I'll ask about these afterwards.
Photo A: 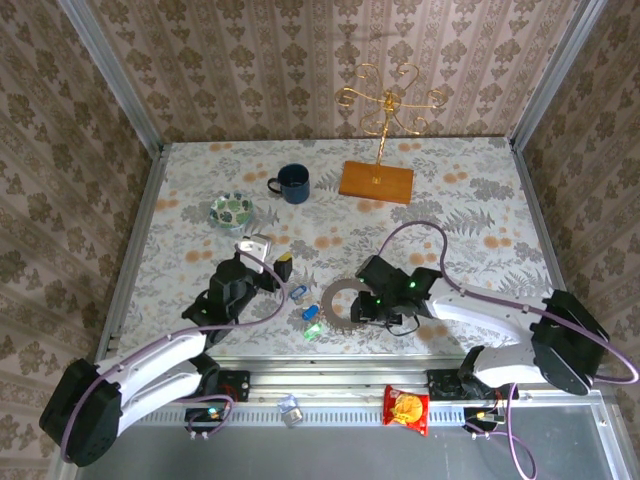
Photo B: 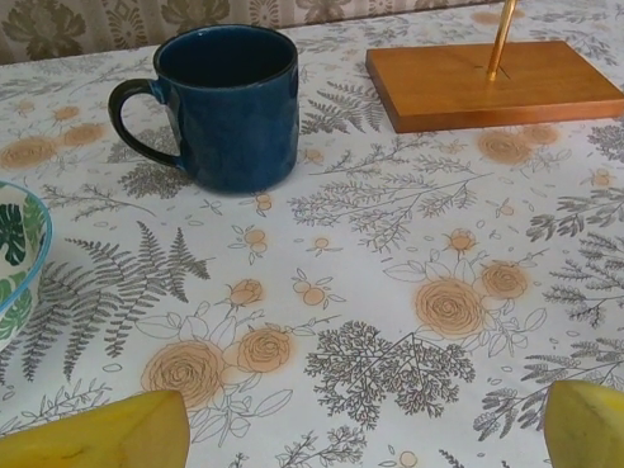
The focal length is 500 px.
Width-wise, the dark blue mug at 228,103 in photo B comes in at 0.11 meters.
